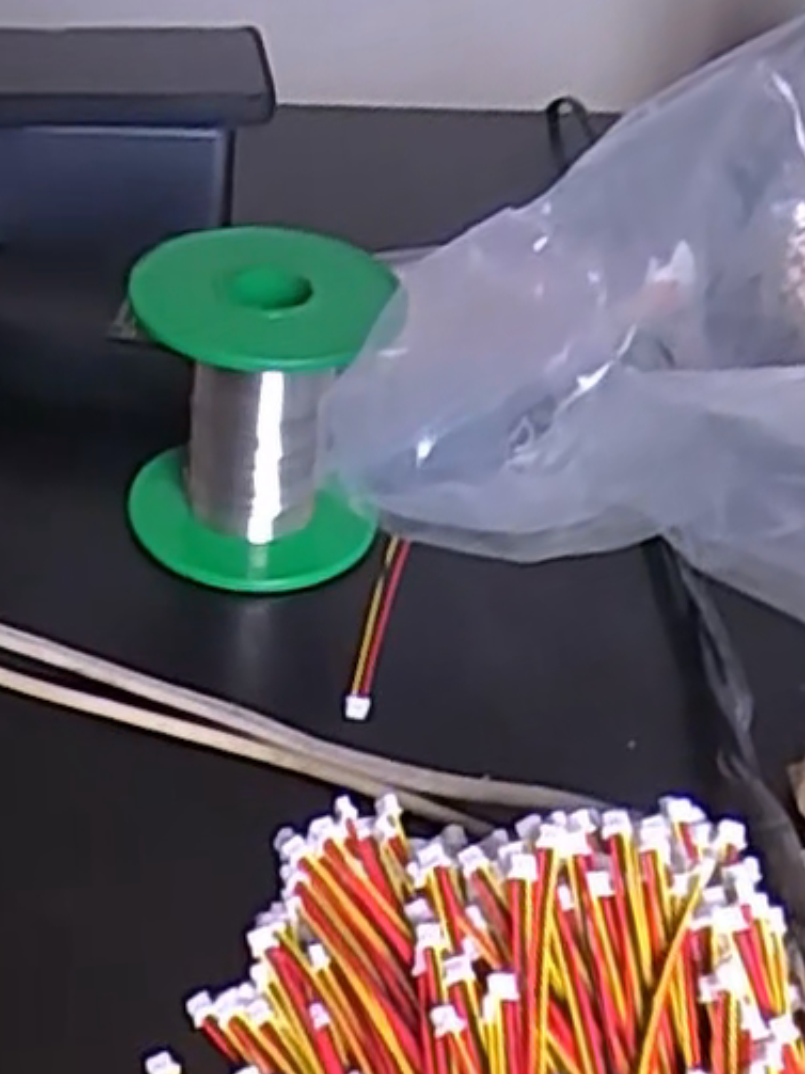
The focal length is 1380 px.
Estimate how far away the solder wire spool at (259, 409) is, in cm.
35.8
